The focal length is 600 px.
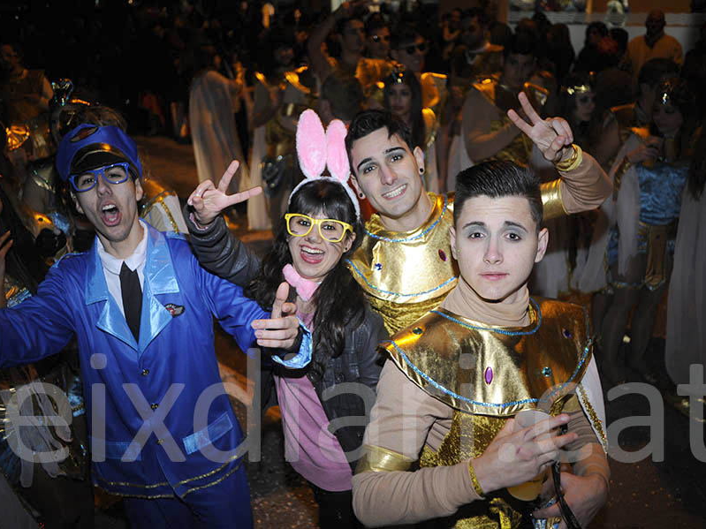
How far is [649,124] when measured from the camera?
4.13 m

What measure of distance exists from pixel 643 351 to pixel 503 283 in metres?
3.15

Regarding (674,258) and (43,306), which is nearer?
(43,306)

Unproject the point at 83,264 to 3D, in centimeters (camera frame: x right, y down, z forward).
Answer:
(-99, 0, 224)

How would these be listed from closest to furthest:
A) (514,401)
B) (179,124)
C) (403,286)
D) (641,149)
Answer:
(514,401) < (403,286) < (641,149) < (179,124)

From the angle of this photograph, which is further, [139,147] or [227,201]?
[139,147]

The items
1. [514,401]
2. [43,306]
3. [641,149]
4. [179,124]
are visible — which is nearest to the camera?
[514,401]

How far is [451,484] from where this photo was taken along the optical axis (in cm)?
149

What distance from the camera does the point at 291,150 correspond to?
6.27 metres

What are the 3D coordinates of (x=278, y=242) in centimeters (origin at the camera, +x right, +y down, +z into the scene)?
(-33, -10, 267)

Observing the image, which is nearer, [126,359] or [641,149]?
[126,359]

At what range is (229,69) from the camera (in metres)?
8.52

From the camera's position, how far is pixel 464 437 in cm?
174

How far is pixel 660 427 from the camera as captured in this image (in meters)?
3.85

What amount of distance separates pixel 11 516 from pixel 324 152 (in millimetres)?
1758

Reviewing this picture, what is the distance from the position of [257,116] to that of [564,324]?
5334mm

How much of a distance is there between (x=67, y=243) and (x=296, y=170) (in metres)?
2.73

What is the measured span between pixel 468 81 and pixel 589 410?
5200 mm

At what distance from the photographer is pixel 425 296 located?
259 centimetres

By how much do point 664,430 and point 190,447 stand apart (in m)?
3.09

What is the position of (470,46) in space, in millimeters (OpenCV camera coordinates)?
(1414, -2625, 7247)

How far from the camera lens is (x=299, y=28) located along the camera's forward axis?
1066 centimetres

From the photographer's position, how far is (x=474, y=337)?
1.76 metres
